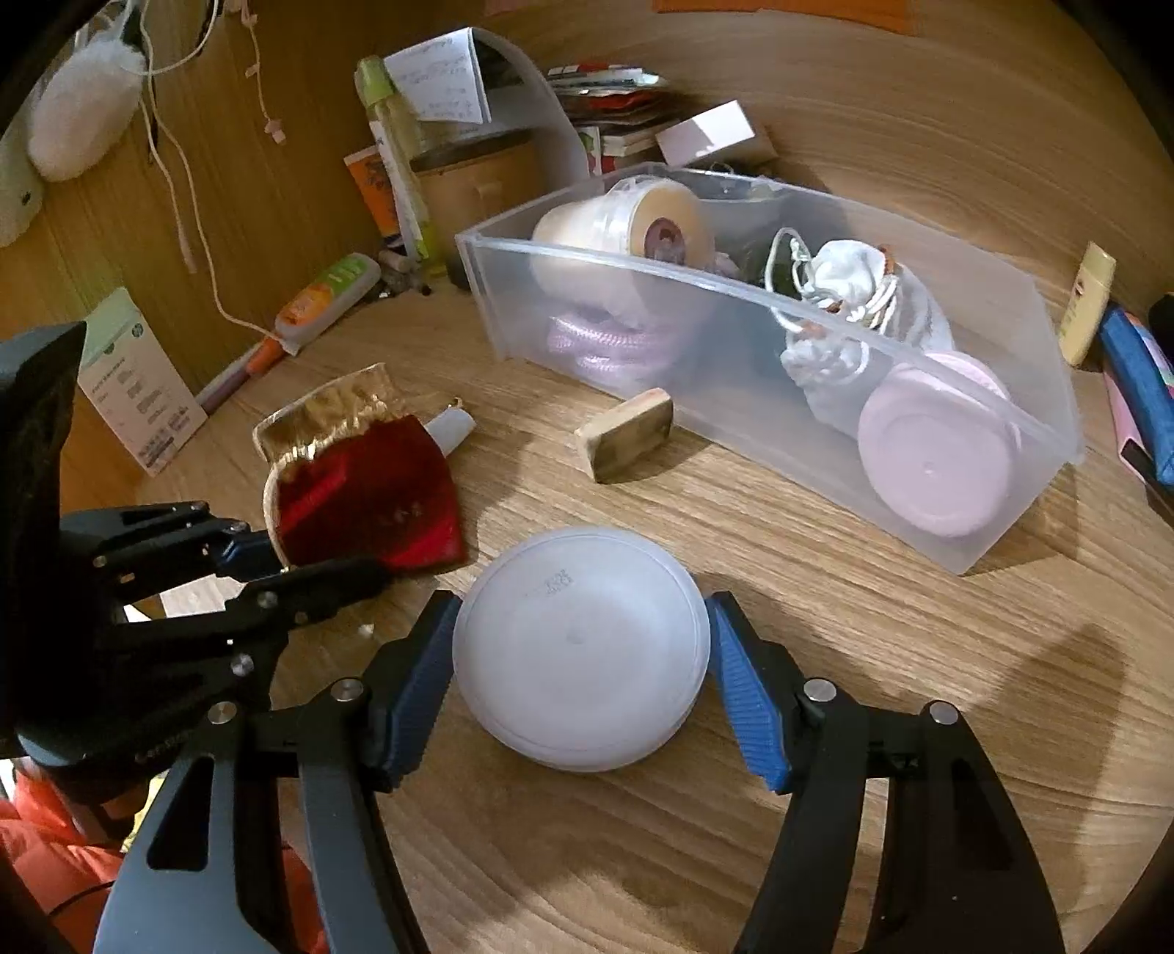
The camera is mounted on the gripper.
Comparing the wooden block near x=625, y=432 with the white round lid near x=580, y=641, the longer one in reality is the white round lid.
Vertical direction of the white round lid from the wooden block near x=625, y=432 in the frame: down
toward the white round lid, the camera-relative depth direction for the wooden block near x=625, y=432: closer
